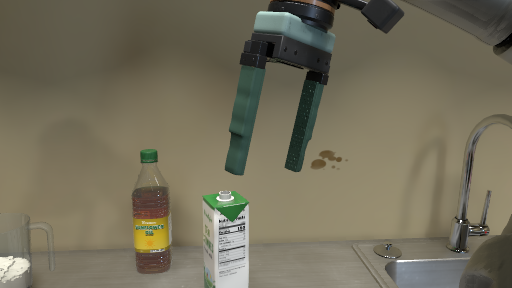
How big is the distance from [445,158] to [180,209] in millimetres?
705

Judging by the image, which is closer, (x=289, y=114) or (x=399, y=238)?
(x=289, y=114)

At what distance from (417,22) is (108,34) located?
73.0 centimetres

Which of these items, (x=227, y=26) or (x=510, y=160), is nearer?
(x=227, y=26)

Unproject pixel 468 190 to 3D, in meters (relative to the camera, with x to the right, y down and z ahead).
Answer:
(0.523, 0.115, 0.910)

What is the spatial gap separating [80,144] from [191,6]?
418 mm

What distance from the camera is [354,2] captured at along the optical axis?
31.5 cm

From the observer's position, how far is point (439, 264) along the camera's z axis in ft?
2.950

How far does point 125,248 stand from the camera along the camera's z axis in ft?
3.099

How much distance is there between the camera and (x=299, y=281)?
804 millimetres

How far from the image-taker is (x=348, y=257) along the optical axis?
908 millimetres

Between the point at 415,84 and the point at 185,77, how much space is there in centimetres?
56.9

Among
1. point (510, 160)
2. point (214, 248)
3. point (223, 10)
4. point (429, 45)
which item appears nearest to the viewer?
point (214, 248)

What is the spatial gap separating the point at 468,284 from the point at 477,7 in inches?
8.80

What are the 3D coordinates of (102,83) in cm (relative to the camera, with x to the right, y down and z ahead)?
(-35.7, -14.1, 85.8)

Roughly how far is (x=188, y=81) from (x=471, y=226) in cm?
79.1

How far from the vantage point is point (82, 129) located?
2.872 feet

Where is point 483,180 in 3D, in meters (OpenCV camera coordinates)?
(0.615, 0.099, 0.998)

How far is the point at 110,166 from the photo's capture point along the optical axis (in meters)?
0.899

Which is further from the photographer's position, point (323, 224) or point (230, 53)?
point (323, 224)

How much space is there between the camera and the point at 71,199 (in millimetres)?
907

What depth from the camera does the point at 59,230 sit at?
3.017 feet

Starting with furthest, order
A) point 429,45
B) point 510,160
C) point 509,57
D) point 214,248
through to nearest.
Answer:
1. point 510,160
2. point 429,45
3. point 214,248
4. point 509,57
